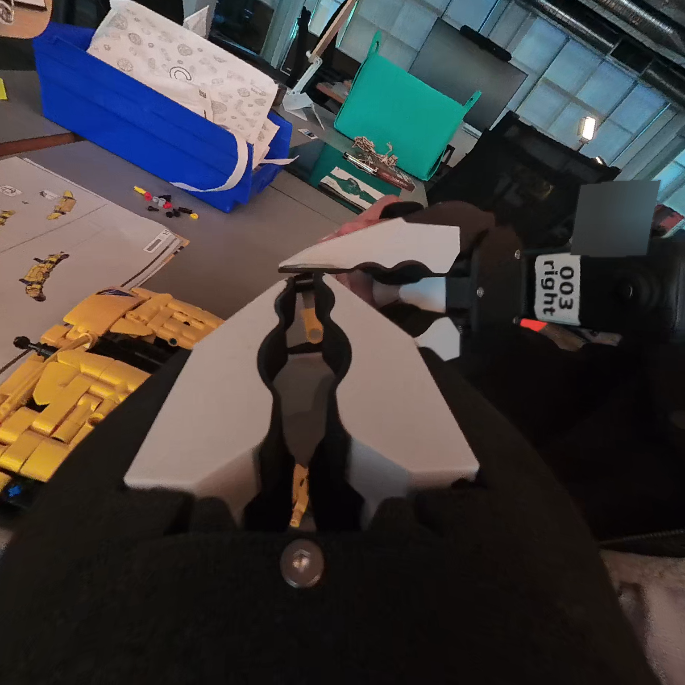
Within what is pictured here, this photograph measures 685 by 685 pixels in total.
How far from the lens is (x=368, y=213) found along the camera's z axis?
0.706ft

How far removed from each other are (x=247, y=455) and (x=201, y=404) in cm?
1.8

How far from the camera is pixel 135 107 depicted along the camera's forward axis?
0.383m

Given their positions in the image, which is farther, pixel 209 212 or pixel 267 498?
pixel 209 212

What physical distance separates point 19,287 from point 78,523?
10.67 inches

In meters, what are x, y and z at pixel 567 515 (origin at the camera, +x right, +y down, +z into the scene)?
(0.036, 0.028, 0.066)

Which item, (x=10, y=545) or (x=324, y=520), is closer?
(x=10, y=545)

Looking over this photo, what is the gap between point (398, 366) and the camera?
0.301 ft

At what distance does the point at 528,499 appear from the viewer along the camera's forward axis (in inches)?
2.65

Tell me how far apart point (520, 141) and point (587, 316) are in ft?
4.245

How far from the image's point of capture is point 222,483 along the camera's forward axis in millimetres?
65

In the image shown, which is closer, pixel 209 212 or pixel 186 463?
pixel 186 463

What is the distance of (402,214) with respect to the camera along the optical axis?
0.199 m

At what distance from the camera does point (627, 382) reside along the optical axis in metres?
0.315

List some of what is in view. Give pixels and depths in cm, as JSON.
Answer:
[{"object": "yellow car model", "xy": [44, 394], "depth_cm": 14.8}]

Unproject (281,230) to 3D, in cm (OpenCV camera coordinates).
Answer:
(-9.2, -16.8, 51.0)

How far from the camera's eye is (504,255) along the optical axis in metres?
0.213

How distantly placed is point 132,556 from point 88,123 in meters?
0.554
